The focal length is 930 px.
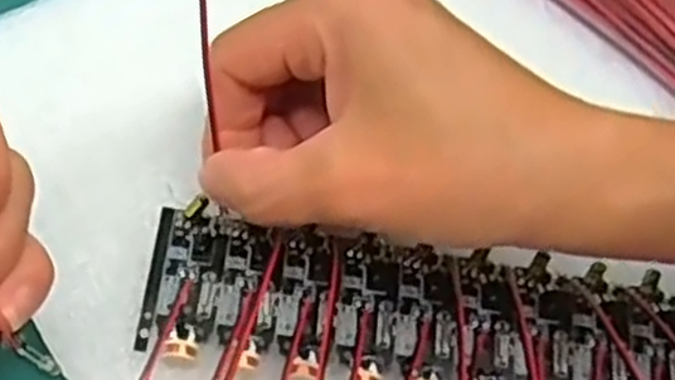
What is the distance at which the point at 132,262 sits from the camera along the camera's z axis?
0.246 m

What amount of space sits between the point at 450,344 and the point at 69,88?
0.128m

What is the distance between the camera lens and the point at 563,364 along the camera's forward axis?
0.251 metres

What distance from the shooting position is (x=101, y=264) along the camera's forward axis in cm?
24.4

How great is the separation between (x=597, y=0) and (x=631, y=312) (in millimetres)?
103

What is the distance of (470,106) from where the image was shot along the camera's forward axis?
203 mm

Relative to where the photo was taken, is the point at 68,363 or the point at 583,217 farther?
the point at 68,363

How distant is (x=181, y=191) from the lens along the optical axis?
257 mm

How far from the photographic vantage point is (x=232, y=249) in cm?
24.9

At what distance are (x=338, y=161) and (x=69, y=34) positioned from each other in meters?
0.107

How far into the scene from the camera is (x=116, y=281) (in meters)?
0.242

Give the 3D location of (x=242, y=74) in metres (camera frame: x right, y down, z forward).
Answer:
(-0.023, -0.028, 0.229)

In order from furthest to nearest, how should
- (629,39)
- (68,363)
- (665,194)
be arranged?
1. (629,39)
2. (68,363)
3. (665,194)

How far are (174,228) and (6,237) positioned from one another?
8.0cm

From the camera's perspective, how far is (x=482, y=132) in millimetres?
202

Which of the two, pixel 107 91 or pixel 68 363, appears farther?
pixel 107 91

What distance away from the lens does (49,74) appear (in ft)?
0.868

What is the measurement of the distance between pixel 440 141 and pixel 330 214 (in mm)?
30

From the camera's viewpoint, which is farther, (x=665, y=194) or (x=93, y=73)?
(x=93, y=73)

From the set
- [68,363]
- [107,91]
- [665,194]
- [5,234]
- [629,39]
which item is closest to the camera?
[5,234]

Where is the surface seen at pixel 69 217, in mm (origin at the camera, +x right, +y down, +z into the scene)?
(-73, 7, 249)

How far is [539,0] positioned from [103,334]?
0.565 ft

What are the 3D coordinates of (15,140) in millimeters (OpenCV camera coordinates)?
(-90, -14, 253)
